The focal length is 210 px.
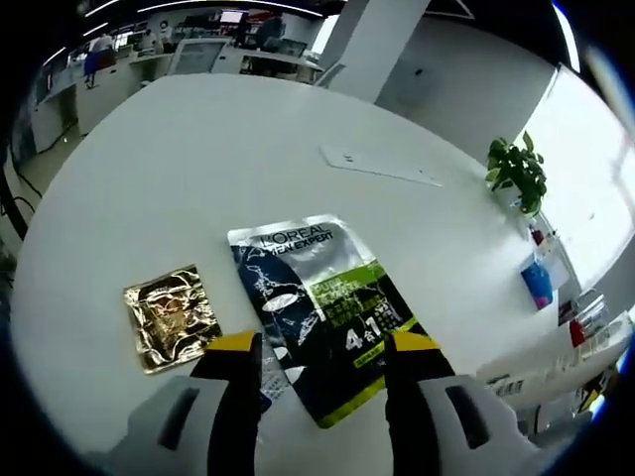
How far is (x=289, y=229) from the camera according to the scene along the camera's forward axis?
18.2 cm

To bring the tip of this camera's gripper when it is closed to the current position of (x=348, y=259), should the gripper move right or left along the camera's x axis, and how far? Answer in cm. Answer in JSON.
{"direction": "right", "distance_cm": 2.7}

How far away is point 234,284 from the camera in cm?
13.6

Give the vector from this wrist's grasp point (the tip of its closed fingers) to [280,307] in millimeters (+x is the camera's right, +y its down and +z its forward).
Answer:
(-25, -3, 11)

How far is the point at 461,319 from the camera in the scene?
0.18 metres

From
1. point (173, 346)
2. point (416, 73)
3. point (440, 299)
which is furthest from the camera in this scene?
point (416, 73)

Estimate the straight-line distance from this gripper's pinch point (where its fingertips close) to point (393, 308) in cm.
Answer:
7.5

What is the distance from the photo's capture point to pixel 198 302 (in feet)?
0.38

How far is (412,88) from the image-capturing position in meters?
2.32

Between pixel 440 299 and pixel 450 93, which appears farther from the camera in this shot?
pixel 450 93

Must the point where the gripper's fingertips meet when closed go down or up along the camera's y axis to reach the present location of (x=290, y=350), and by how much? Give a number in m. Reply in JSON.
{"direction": "down", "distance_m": 0.022}

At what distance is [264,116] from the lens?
325mm

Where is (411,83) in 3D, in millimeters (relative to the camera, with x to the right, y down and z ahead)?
(1344, -2299, 2297)

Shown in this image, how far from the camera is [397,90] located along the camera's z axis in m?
2.54

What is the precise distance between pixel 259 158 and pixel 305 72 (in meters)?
2.69

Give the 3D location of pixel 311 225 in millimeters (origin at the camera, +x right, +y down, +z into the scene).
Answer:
(-10, -11, 194)

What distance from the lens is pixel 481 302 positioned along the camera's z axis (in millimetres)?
216

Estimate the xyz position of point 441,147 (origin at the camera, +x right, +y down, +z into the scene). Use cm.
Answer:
(53.7, -40.5, 76.7)

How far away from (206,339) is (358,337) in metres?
0.10

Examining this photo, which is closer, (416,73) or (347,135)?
(347,135)

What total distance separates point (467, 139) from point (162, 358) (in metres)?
2.85

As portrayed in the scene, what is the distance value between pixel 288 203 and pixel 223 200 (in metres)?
0.06

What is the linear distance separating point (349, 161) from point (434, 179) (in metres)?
0.23

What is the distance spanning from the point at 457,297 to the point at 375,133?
42.7 cm

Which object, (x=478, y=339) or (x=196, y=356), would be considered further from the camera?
(x=478, y=339)

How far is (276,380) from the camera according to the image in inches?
4.14

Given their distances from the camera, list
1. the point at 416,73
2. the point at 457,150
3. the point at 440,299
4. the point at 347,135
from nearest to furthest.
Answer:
the point at 440,299
the point at 347,135
the point at 457,150
the point at 416,73
